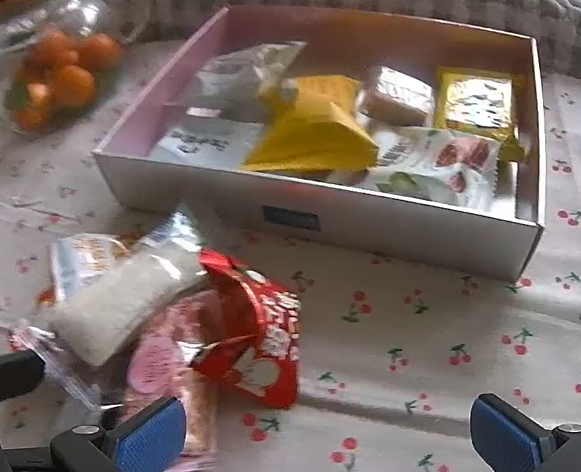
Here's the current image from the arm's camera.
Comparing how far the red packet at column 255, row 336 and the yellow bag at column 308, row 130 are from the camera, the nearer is the red packet.
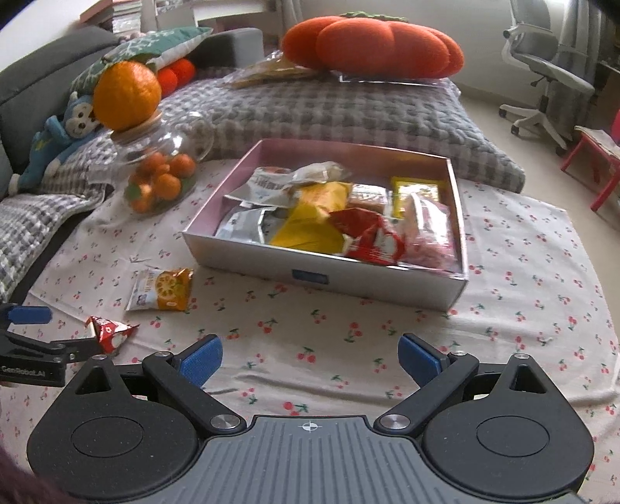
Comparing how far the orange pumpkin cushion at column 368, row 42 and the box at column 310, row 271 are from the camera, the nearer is the box.
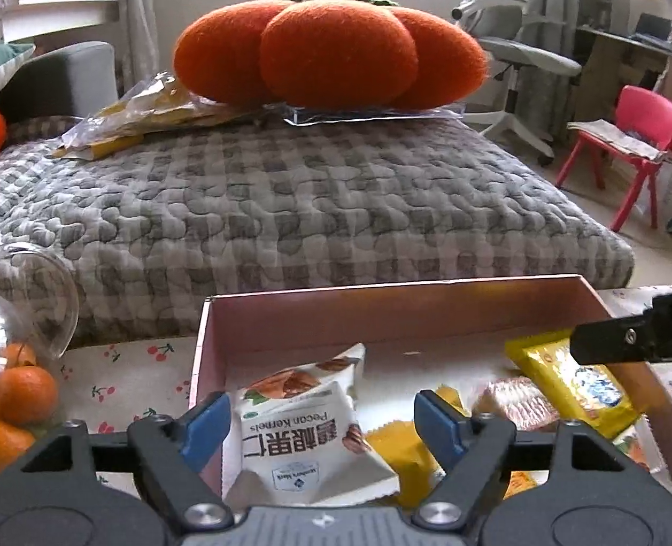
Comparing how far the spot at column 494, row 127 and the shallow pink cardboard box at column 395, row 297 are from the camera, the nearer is the shallow pink cardboard box at column 395, row 297.
